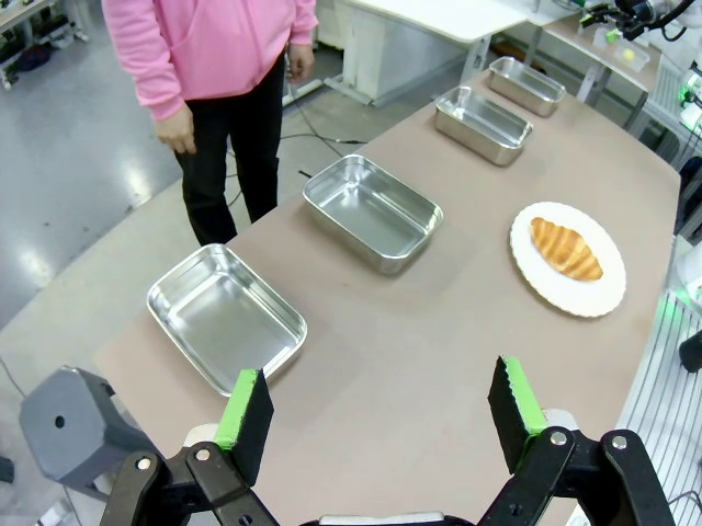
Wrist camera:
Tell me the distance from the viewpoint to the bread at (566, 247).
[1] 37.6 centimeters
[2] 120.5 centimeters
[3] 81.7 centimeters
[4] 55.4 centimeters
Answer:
4
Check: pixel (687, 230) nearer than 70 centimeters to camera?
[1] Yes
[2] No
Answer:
2
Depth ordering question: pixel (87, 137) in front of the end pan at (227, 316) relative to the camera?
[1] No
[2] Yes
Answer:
1
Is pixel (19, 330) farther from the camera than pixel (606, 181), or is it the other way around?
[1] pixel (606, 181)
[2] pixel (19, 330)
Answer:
2
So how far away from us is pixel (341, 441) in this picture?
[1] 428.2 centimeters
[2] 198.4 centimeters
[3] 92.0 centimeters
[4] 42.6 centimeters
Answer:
4
